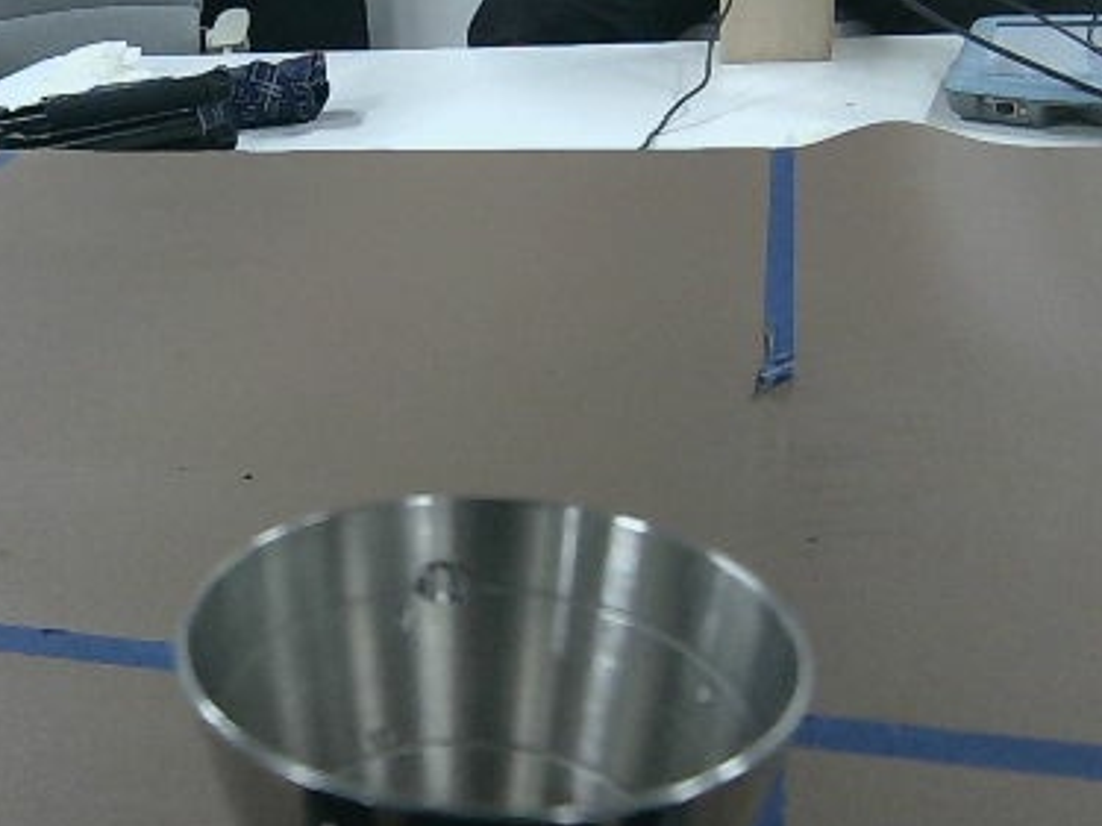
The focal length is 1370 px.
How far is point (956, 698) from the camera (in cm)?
28.2
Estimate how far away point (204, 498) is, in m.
0.385
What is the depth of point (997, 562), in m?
0.324
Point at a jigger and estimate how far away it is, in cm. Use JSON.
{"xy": [495, 748], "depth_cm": 22.7}
